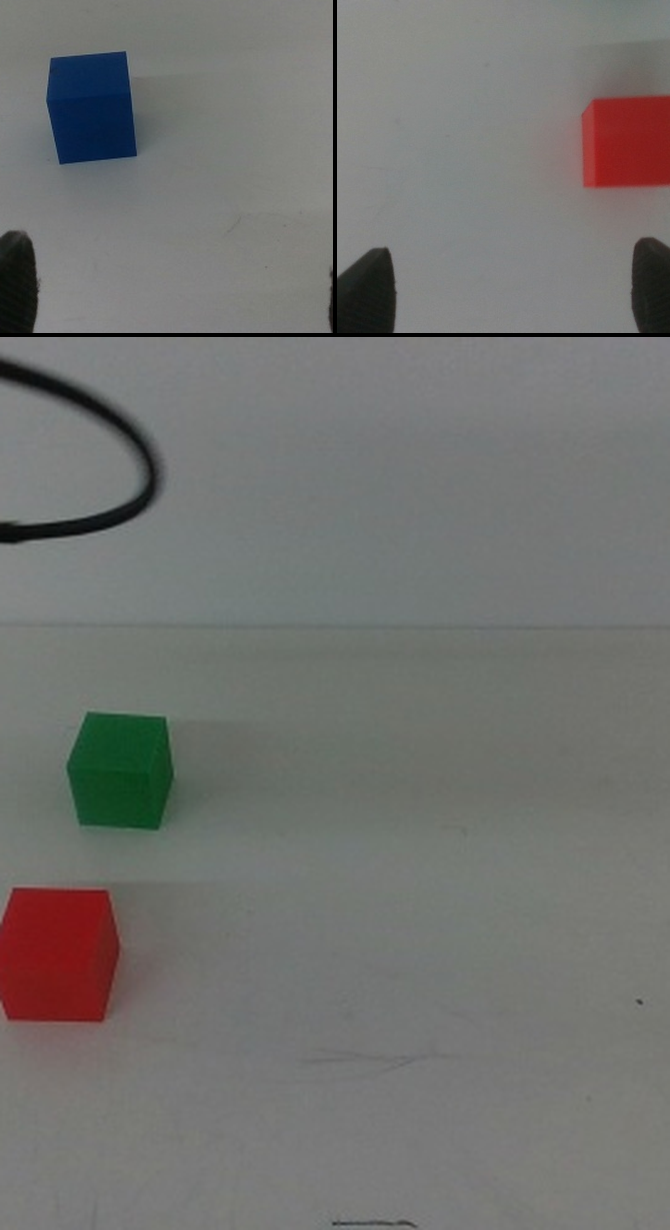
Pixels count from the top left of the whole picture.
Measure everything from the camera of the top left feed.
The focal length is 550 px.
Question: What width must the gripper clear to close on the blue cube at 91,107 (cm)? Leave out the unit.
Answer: 5.0

